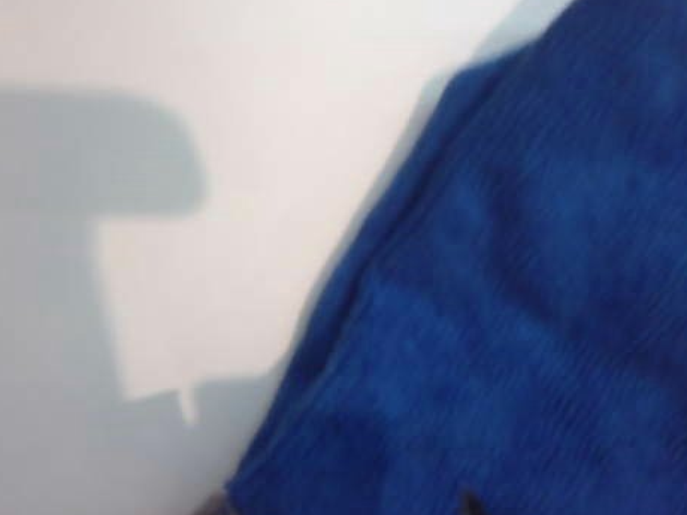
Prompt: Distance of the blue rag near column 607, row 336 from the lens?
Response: 14.8 cm.

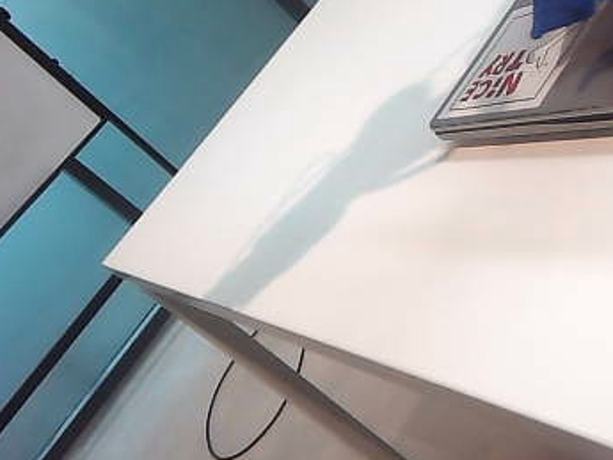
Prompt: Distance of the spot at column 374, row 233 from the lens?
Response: 48.3 cm.

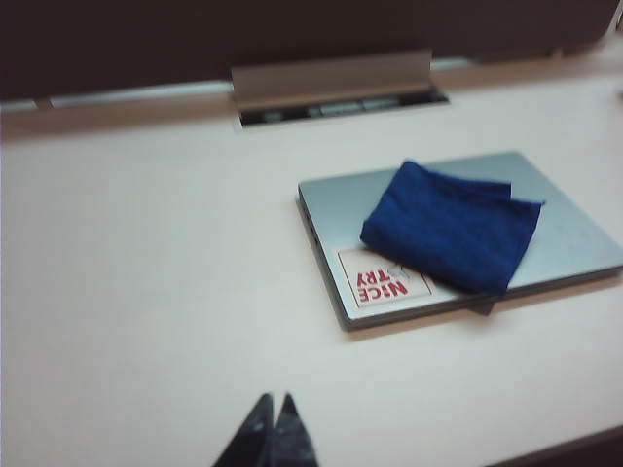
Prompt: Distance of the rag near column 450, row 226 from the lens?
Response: 48.7 cm.

